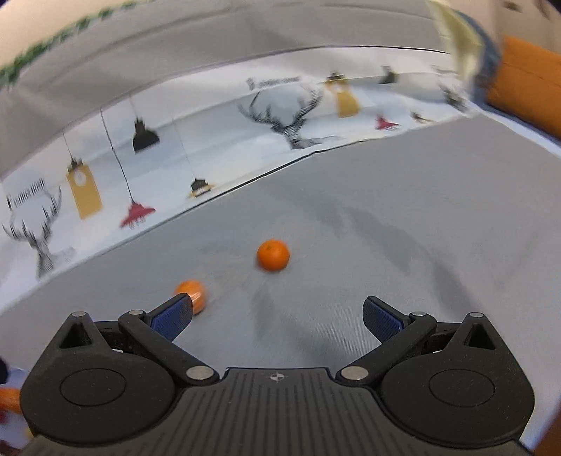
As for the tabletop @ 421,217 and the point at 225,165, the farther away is the point at 225,165.
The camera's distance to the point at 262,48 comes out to 0.456 metres.
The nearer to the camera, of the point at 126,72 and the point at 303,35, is the point at 126,72.
